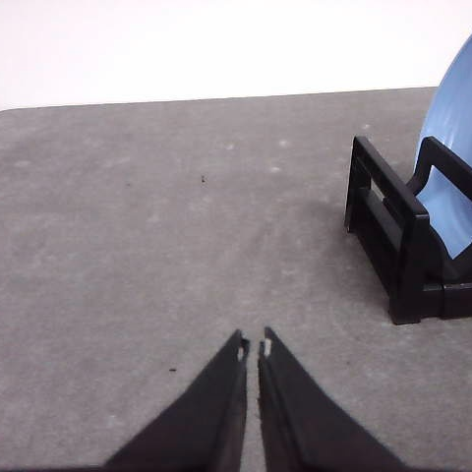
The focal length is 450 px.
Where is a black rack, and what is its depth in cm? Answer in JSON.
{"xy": [429, 284], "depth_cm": 27.8}
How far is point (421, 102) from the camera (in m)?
0.634
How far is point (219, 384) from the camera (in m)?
0.092
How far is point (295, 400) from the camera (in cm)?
8.6
